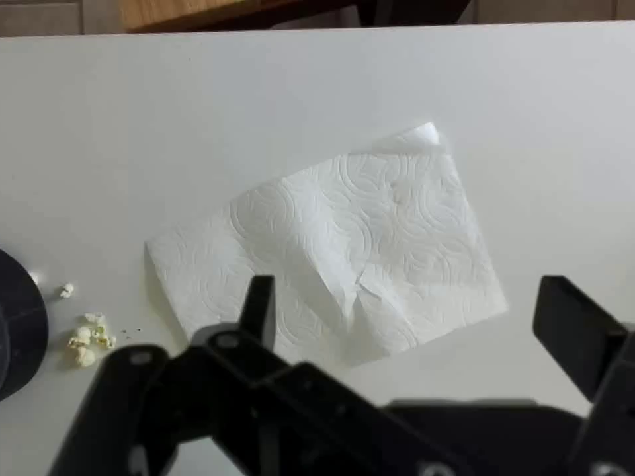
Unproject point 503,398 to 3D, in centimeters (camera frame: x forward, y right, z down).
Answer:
(43.6, 16.6, 14.4)

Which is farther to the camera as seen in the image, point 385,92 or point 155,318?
point 155,318

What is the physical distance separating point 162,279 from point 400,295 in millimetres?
217

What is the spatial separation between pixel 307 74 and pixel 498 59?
0.162 m

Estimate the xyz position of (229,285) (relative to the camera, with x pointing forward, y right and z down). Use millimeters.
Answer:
(439, -80, 44)

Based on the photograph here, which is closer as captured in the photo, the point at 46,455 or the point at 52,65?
the point at 52,65

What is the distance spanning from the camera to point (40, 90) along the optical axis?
1.431 ft

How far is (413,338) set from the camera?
43.6cm

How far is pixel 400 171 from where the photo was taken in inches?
16.69

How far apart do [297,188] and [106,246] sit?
0.185 metres

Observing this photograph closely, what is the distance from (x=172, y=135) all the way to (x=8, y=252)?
0.191 metres

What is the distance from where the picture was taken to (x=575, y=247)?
421 mm

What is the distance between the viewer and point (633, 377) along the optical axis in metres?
0.095

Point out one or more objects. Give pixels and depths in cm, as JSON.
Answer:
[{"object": "paper towel", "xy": [401, 225], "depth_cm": 42.7}, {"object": "black tape roll", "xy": [10, 318], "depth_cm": 39.2}]

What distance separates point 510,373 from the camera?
1.421 feet

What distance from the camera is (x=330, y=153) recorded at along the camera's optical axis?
42.6 cm

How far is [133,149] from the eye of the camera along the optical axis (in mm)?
436
